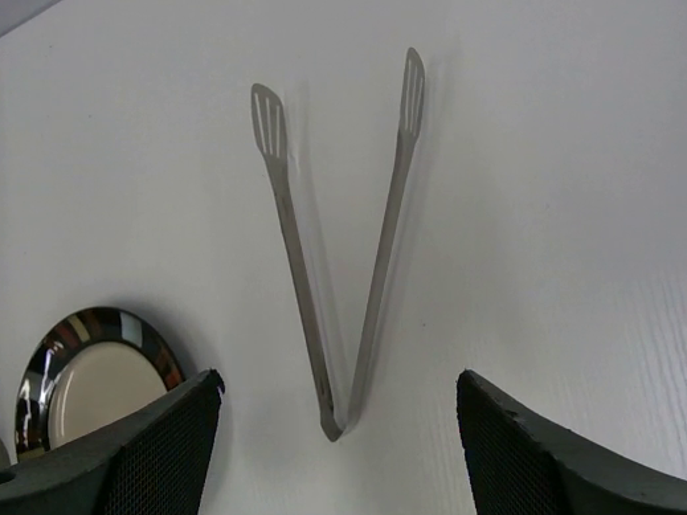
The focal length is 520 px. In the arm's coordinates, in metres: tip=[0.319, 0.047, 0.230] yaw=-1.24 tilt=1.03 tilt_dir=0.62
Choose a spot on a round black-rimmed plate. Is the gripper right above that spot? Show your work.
Round black-rimmed plate: pixel (102, 364)
Spot straight below the gripper: (477, 365)
Offset right in the picture ≈ -0.339 m
Offset up in the picture ≈ -0.005 m
Picture right, in the arm's axes = (cos(yaw), sin(yaw)) = (cos(-1.24), sin(-1.24)) = (0.325, -0.946)
Picture up, in the arm's axes = (-sin(yaw), cos(yaw)) = (0.946, 0.325)
Move = offset right × picture right + offset up × picture up = -0.339 × (0.325, -0.946) + (-0.005) × (0.946, 0.325) = (-0.115, 0.319) m
Goal = tip + move = (0.319, 0.047) + (-0.115, 0.319) = (0.204, 0.366) m
Distance to move = √((-0.115)² + 0.319²) = 0.339 m
Lined up (within 0.02 m)? 0.339 ≥ 0.02, so no
